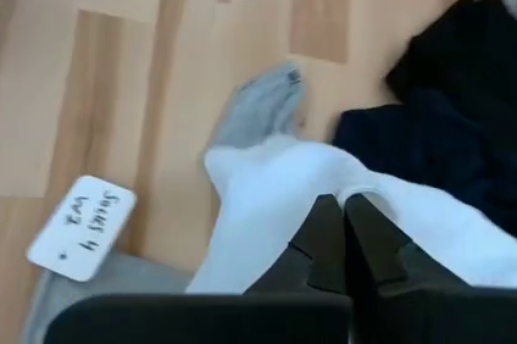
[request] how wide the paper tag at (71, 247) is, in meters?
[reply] ~0.036 m
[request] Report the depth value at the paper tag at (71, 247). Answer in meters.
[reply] ~0.195 m
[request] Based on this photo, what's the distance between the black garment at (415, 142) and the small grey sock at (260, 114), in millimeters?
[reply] ~100 mm
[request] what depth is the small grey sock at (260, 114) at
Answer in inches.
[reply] ~9.7 in
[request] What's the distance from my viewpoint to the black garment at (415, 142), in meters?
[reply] ~0.251 m
